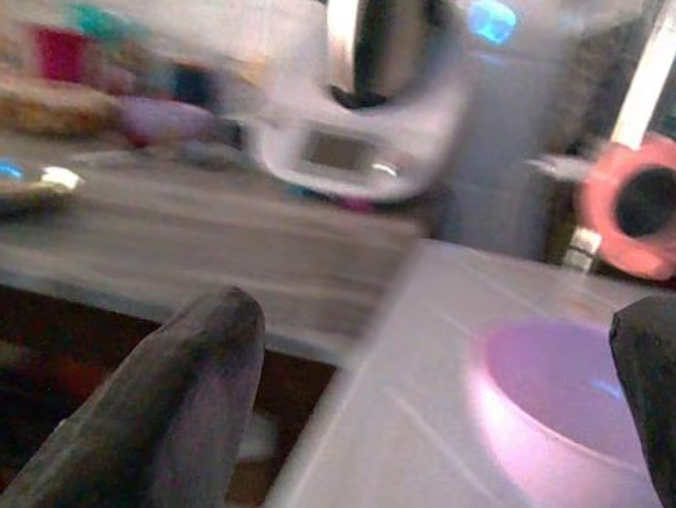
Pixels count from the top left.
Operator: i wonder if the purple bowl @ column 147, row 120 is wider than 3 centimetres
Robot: yes
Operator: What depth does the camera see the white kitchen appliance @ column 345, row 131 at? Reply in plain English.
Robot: Depth: 73.8 centimetres.
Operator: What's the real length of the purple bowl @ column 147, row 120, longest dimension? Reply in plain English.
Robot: Approximately 14.0 centimetres.
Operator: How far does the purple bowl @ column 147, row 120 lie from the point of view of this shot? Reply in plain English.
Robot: It's about 84.1 centimetres away.
